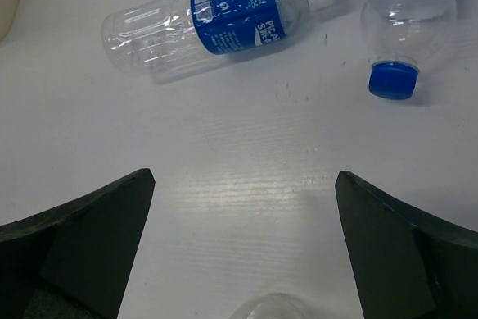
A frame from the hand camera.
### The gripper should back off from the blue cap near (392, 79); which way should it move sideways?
Left

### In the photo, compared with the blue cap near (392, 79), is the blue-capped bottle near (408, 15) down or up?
Up

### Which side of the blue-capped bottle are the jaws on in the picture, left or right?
Left

